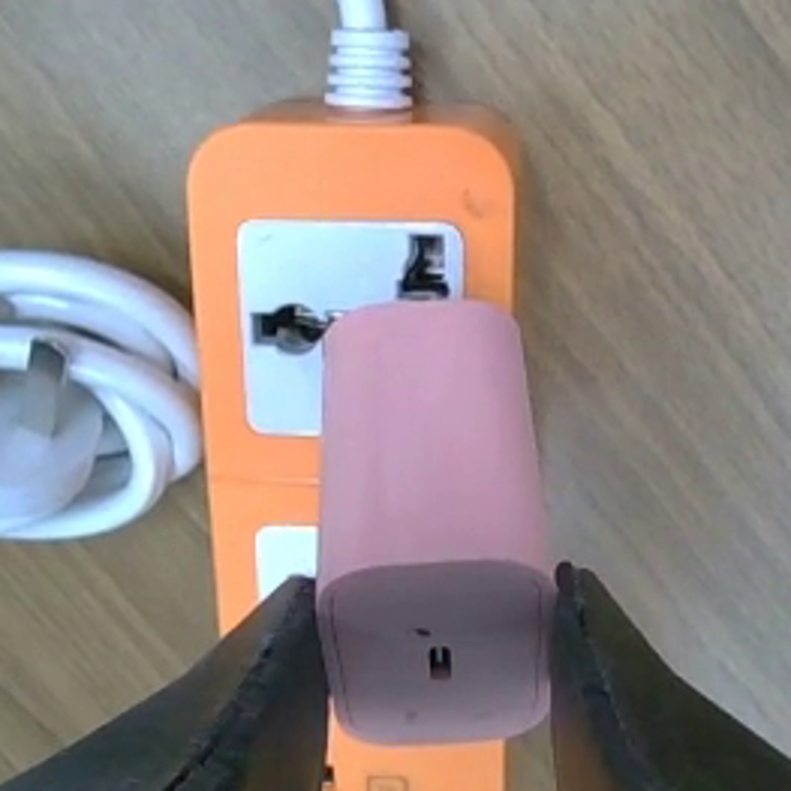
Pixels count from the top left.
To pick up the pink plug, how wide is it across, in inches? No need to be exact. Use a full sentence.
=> For the pink plug, the width is 1 inch.
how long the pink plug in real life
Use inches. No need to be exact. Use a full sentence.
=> At its longest, the pink plug measures roughly 2 inches.
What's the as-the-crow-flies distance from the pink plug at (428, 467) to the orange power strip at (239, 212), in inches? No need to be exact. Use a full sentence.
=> The segment joining the pink plug and the orange power strip has a length of 2 inches.
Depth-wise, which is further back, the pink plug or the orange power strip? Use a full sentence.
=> As for the pink plug and the orange power strip, the farther away is the orange power strip.
